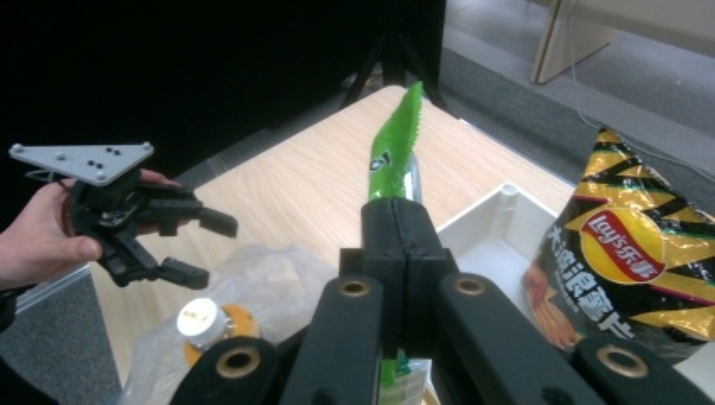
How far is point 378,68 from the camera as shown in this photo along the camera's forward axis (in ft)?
5.49

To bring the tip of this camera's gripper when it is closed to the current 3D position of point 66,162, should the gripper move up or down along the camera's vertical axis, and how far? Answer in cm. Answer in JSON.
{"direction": "up", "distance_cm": 3.8}

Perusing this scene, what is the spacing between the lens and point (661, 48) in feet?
5.88

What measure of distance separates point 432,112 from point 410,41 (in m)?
1.00

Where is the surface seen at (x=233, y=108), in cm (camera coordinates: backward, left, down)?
(-132.7, 44.9, -34.1)

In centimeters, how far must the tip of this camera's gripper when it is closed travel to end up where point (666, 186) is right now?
24.2

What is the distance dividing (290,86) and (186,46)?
0.41 m

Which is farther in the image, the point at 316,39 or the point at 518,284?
the point at 316,39

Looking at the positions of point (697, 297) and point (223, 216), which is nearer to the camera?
point (697, 297)

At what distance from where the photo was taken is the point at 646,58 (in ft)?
5.75

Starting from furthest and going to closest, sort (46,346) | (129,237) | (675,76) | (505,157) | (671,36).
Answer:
(675,76) > (671,36) > (46,346) > (505,157) > (129,237)

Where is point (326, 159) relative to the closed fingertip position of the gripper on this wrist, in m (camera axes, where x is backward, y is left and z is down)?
(-0.487, 0.060, -0.077)

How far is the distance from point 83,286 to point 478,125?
5.299 feet

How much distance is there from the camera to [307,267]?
34.8 centimetres

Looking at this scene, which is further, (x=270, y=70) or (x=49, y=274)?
(x=270, y=70)

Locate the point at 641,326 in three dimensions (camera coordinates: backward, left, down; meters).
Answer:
(-0.248, -0.194, 0.084)

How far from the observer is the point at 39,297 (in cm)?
123.7

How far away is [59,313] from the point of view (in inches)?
46.95

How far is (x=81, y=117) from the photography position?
3.403 ft

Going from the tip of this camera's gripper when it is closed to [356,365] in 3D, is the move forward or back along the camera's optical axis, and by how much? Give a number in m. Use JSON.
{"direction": "back", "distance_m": 0.060}

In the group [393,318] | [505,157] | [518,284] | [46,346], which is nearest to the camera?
[393,318]

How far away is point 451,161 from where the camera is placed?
56.8 cm

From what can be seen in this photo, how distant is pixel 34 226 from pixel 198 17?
3.225ft

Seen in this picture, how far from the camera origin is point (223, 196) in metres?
0.57

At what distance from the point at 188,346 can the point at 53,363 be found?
3.873ft

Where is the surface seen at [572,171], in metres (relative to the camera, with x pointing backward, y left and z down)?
(-1.367, -0.806, -0.119)
